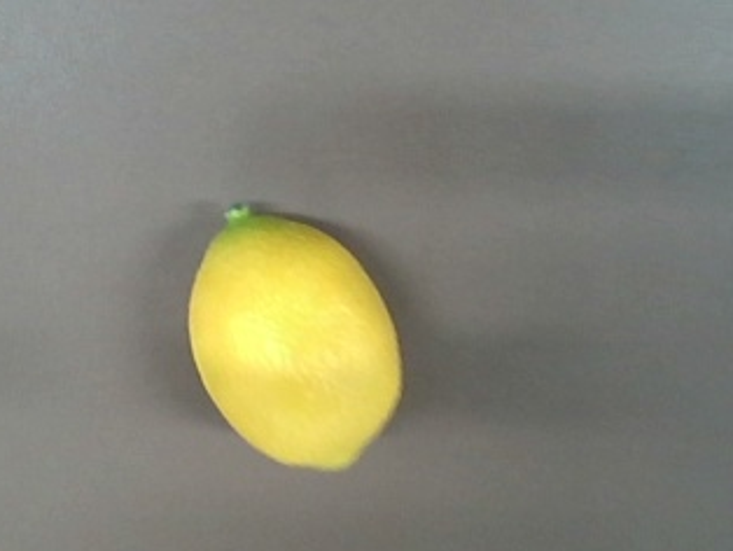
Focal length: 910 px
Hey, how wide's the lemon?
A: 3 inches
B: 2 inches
A
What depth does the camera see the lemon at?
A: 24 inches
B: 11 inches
B
